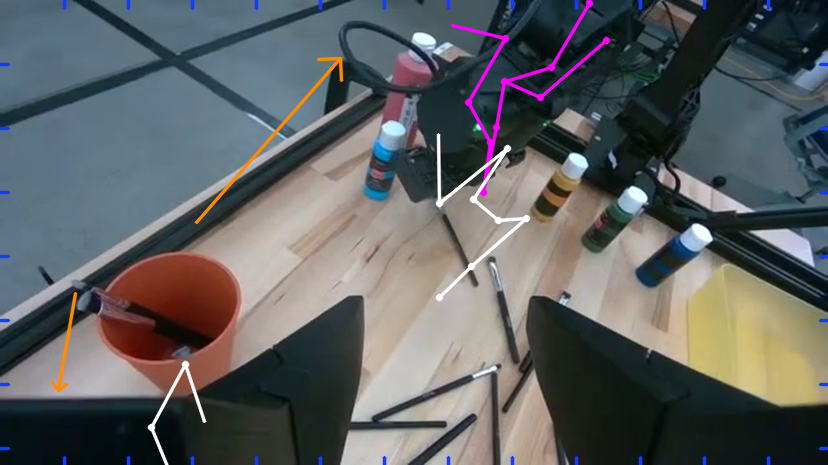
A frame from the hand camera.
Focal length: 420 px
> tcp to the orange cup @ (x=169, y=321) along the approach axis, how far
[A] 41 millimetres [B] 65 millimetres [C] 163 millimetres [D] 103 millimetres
C
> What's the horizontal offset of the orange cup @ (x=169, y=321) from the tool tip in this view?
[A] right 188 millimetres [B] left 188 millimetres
B
